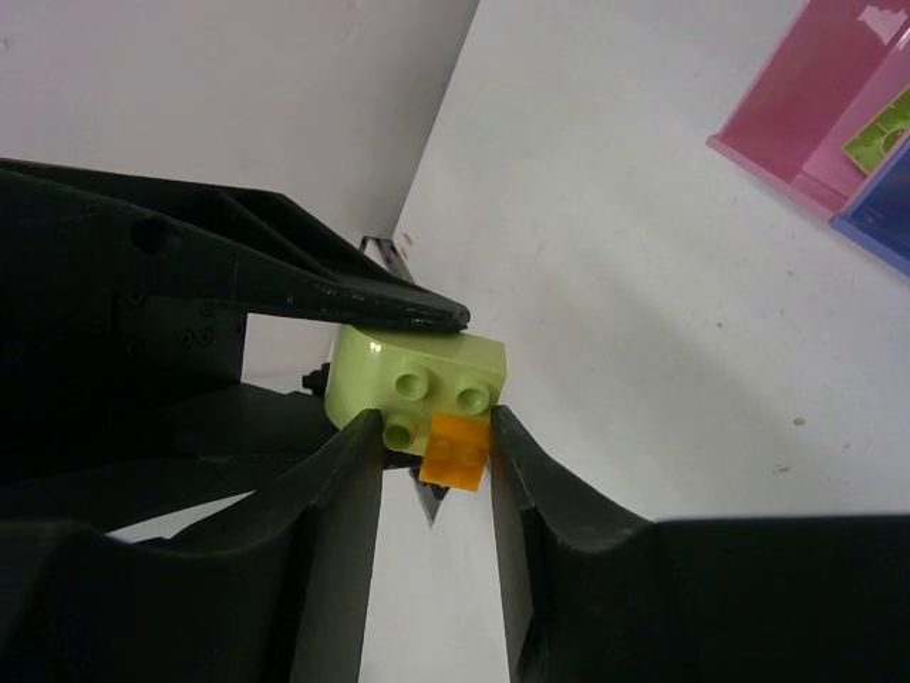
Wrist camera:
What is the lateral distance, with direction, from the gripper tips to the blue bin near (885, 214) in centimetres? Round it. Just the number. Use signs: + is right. 17
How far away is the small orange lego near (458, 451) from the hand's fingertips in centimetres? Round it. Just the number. 1
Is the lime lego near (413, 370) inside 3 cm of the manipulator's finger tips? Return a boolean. true
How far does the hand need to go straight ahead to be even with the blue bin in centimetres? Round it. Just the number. 10
